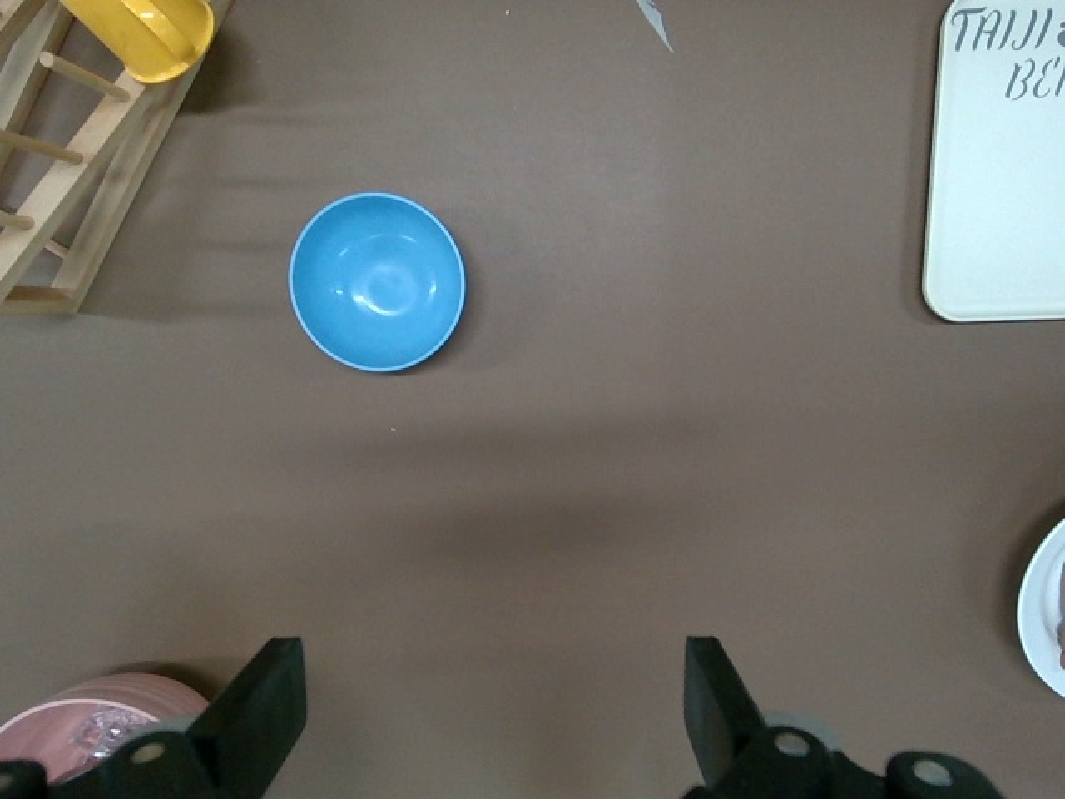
**The blue bowl at (375, 270) — how wide is it in reality?**
about 13.6 centimetres

**I'm wondering how far the blue bowl at (375, 270) is from the pink bowl at (39, 733).**
about 51.9 centimetres

**Depth estimate for the pink bowl at (39, 733), please.**
about 58.1 centimetres

